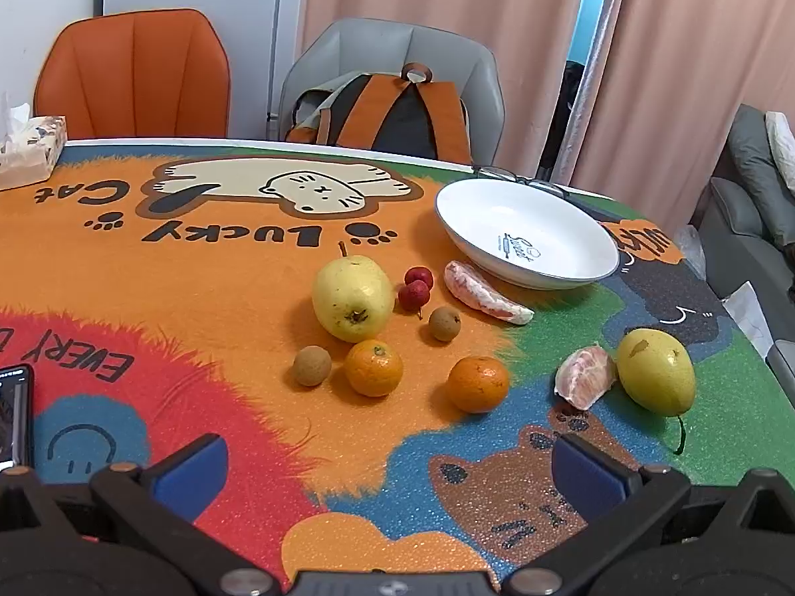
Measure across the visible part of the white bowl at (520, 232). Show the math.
Real span ~ 20.0 cm
Edges: (437, 195), (609, 274)
Span in the image = sqrt((609 - 437)**2 + (274 - 195)**2) = 189 px
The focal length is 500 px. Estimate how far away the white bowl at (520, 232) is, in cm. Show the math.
Distance from the camera = focal length * real span / span in the image = 500 * 20.0 / 189 = 52.9 cm
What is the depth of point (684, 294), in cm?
54.1
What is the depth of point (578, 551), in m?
0.07
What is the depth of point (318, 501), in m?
0.27
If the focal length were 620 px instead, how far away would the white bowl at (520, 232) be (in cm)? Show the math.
Distance from the camera = focal length * real span / span in the image = 620 * 20.0 / 189 = 65.6 cm
